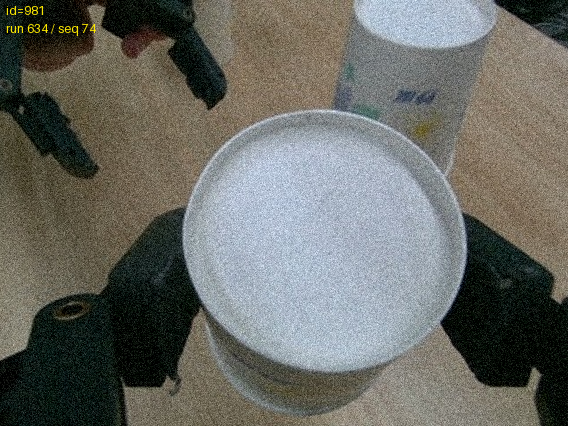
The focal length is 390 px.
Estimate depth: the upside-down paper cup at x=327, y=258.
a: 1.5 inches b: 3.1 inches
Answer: b
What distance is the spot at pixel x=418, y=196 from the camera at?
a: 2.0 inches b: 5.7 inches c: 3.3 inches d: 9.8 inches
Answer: c
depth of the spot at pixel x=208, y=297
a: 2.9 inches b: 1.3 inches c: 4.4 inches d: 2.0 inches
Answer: a
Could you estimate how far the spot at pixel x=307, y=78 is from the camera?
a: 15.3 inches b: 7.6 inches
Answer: a
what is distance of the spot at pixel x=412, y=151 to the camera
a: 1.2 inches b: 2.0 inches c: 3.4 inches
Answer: c
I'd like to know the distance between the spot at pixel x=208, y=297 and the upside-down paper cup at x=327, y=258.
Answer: 1.0 inches
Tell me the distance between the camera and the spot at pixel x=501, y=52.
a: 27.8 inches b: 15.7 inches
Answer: b
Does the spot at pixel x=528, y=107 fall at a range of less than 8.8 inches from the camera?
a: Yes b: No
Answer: b
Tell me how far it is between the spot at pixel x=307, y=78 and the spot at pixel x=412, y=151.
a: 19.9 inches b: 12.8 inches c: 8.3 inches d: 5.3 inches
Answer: b
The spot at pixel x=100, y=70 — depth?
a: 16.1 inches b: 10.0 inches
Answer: a
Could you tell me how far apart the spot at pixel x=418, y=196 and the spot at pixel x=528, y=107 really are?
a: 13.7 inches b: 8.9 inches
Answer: a
